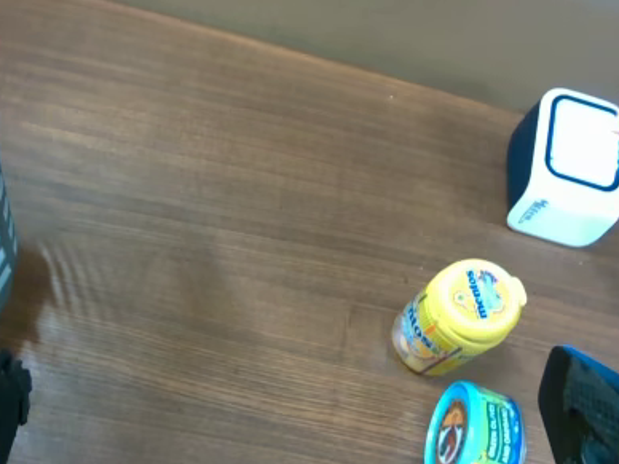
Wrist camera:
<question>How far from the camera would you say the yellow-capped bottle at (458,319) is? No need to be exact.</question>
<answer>About 33 centimetres</answer>
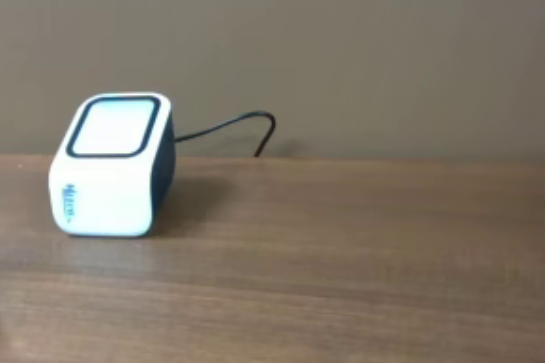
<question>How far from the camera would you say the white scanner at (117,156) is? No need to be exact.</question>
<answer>About 51 centimetres</answer>
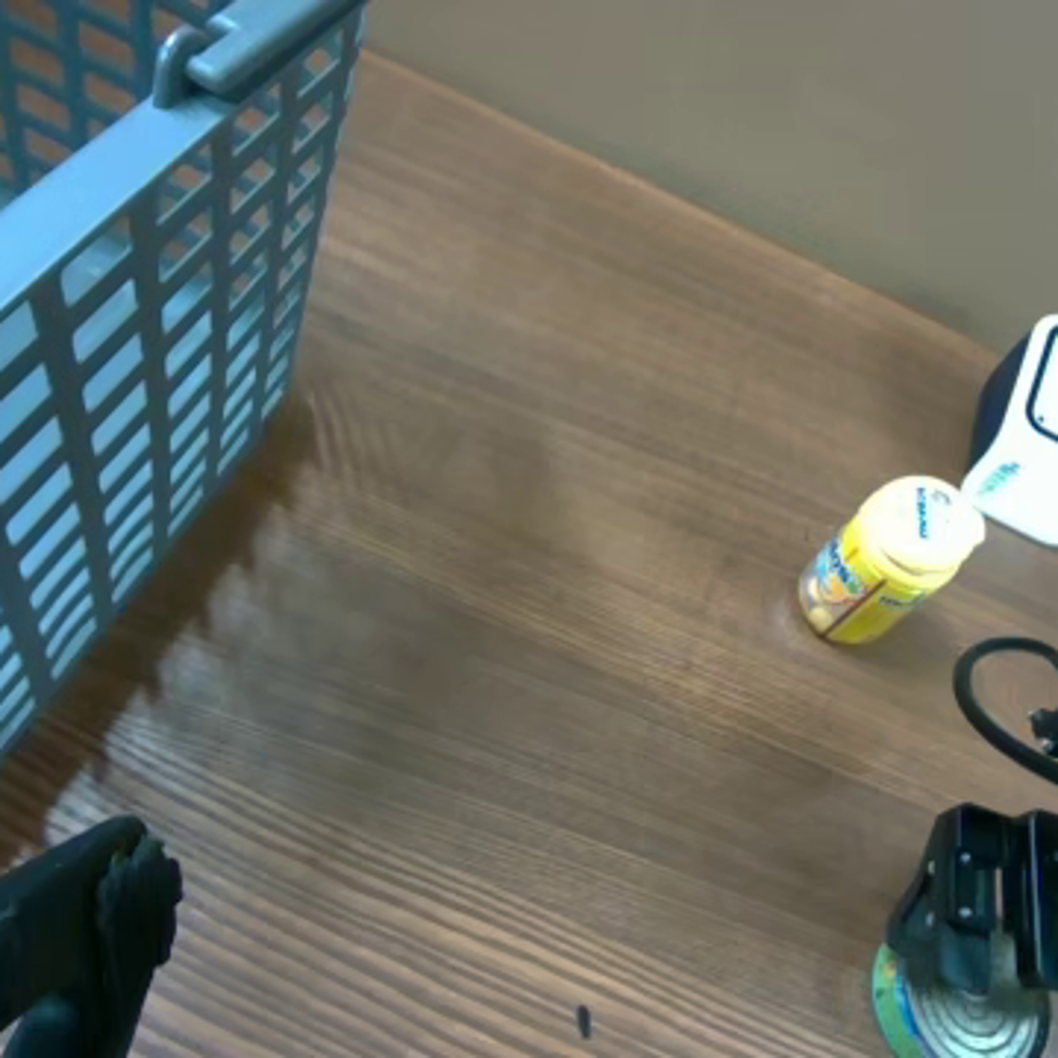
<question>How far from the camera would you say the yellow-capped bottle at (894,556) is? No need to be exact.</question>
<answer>About 46 centimetres</answer>
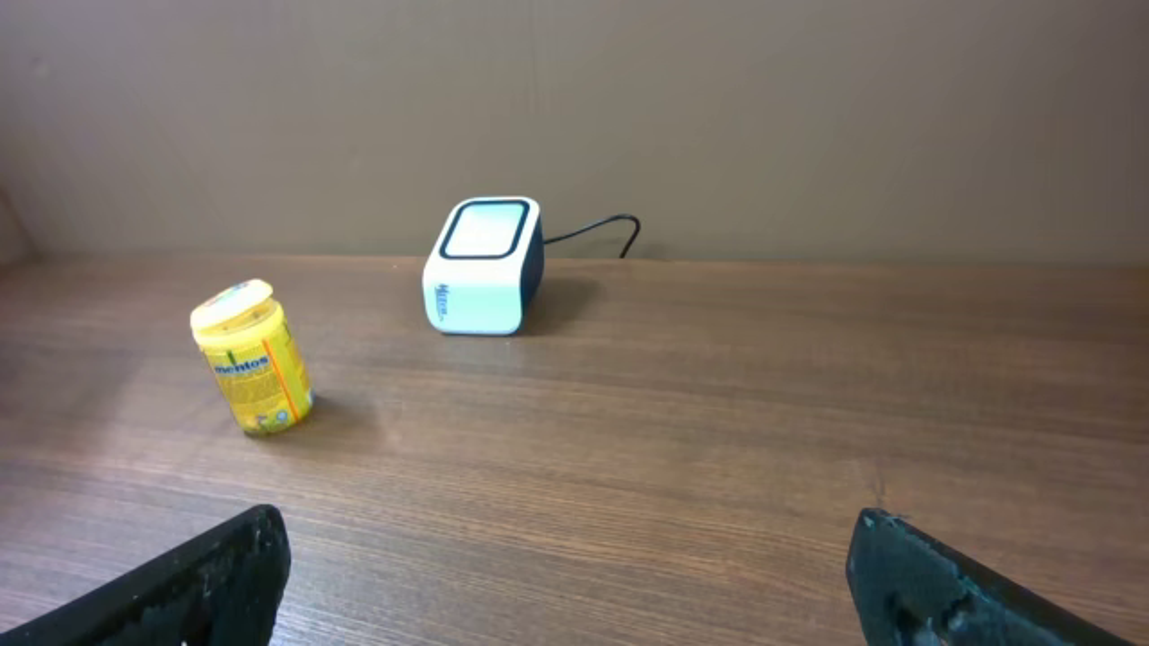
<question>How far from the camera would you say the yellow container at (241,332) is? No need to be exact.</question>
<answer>About 38 centimetres</answer>
